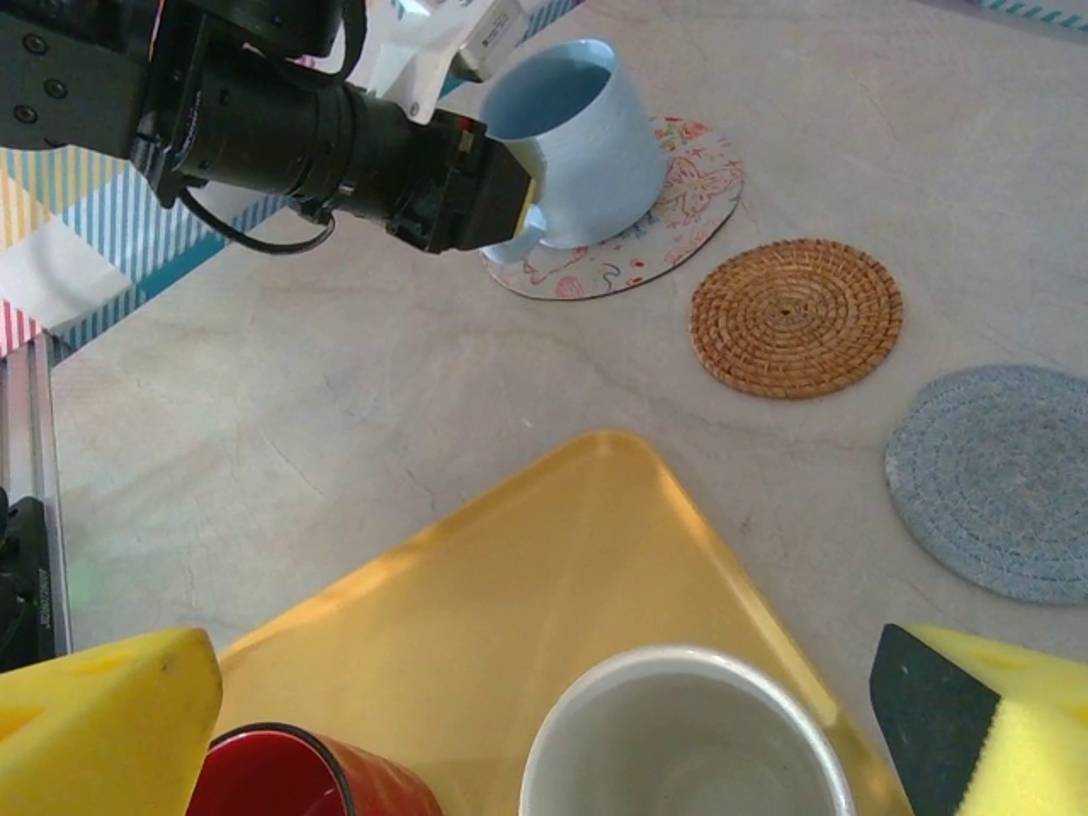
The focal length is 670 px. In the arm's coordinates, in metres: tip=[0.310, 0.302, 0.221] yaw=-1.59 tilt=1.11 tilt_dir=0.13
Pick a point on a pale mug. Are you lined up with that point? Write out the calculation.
Pale mug: at (670, 730)
Going straight down, the gripper lands at: (696, 804)
Error right in the image ~ -0.003 m
Error up in the image ~ 0.019 m
Image right, in the arm's axes = (cos(yaw), sin(yaw)) = (cos(-1.59), sin(-1.59)) = (-0.019, -1.000)
Image up, in the arm's axes = (-sin(yaw), cos(yaw)) = (1.000, -0.019)
Move = error right * image right + error up * image up = -0.003 * (-0.019, -1.000) + 0.019 * (1.000, -0.019) = (0.019, 0.003) m
Target = tip + move = (0.310, 0.302) + (0.019, 0.003) = (0.329, 0.305) m
Length of the move = sqrt(0.019**2 + 0.003**2) = 0.019 m
Lined up (within 0.02 m)? 0.019 < 0.02, so yes
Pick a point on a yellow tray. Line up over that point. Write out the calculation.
Yellow tray: at (432, 662)
Going straight down, the gripper lands at: (696, 804)
Error right in the image ~ -0.117 m
Error up in the image ~ 0.063 m
Image right, in the arm's axes = (cos(yaw), sin(yaw)) = (cos(-1.59), sin(-1.59)) = (-0.019, -1.000)
Image up, in the arm's axes = (-sin(yaw), cos(yaw)) = (1.000, -0.019)
Move = error right * image right + error up * image up = -0.117 * (-0.019, -1.000) + 0.063 * (1.000, -0.019) = (0.065, 0.116) m
Target = tip + move = (0.310, 0.302) + (0.065, 0.116) = (0.375, 0.418) m
Length of the move = sqrt(0.065**2 + 0.116**2) = 0.133 m
Already lined up (within 0.02 m)? 0.133 >= 0.02, so no
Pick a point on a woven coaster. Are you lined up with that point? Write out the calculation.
Woven coaster: at (988, 458)
Going straight down, the gripper lands at: (696, 804)
Error right in the image ~ 0.140 m
Error up in the image ~ 0.122 m
Image right, in the arm's axes = (cos(yaw), sin(yaw)) = (cos(-1.59), sin(-1.59)) = (-0.019, -1.000)
Image up, in the arm's axes = (-sin(yaw), cos(yaw)) = (1.000, -0.019)
Move = error right * image right + error up * image up = 0.140 * (-0.019, -1.000) + 0.122 * (1.000, -0.019) = (0.119, -0.142) m
Target = tip + move = (0.310, 0.302) + (0.119, -0.142) = (0.429, 0.160) m
Length of the move = sqrt(0.119**2 + (-0.142)**2) = 0.185 m
Lined up (within 0.02 m)? 0.185 >= 0.02, so no
